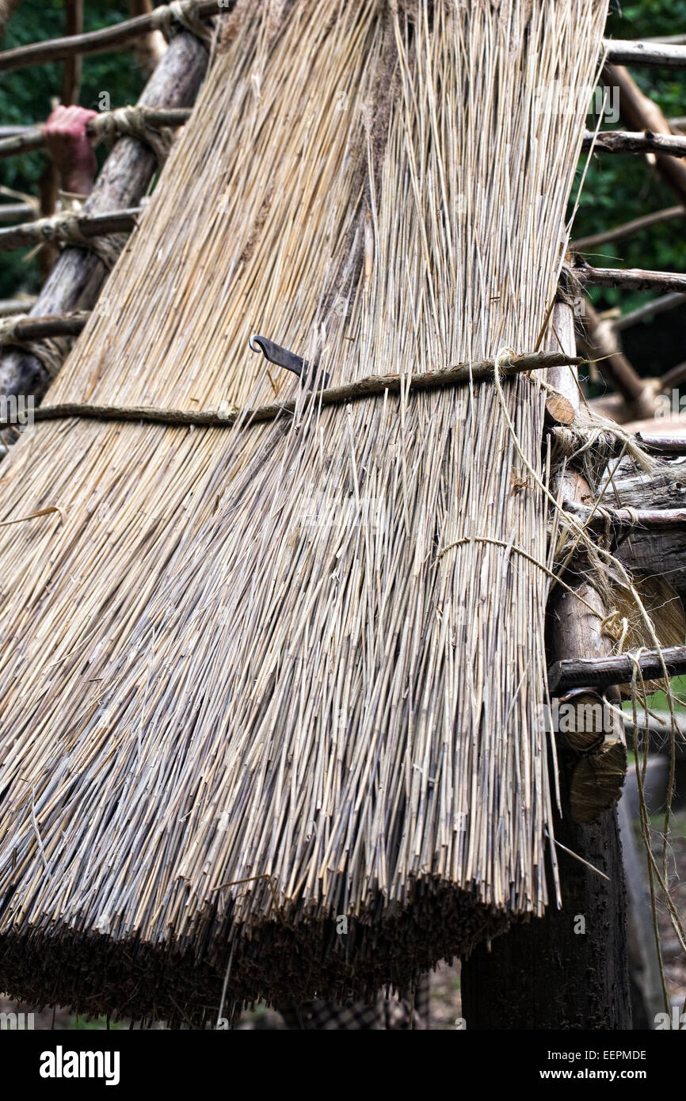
depth at the spot at column 488, row 853:
4.8 ft
estimated 3D distance, the cut log end @ column 597, row 782 to the dark metal tool @ column 288, row 361:
2.4 ft
the cut log end @ column 597, row 782 camera range:
5.4 ft
the dark metal tool @ column 288, row 361 z-depth:
6.5 ft
